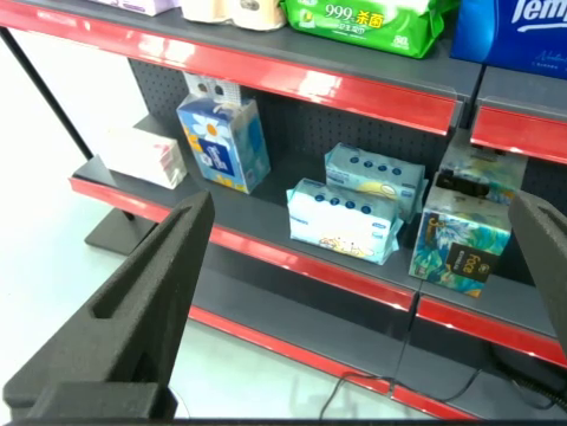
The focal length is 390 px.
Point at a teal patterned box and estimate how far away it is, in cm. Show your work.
Position in the image: (466, 226)
Opposite edges: (421, 222), (502, 251)
Apparent size = sqrt((502 - 421)^2 + (251 - 222)^2) = 86 px
Physical size ≈ 12.8 cm
Distance from the camera = focal length * physical size / apparent size = 390 * 12.8 / 86 = 58.0 cm
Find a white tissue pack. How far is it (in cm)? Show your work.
Position in the image: (347, 220)
Opposite edges: (287, 204), (395, 235)
Apparent size = sqrt((395 - 287)^2 + (235 - 204)^2) = 112 px
Physical size ≈ 20.3 cm
Distance from the camera = focal length * physical size / apparent size = 390 * 20.3 / 112 = 70.7 cm
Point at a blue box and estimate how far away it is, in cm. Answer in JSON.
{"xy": [546, 37], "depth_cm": 40.9}
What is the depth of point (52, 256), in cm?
137.9
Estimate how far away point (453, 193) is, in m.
0.591
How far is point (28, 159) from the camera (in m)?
1.714
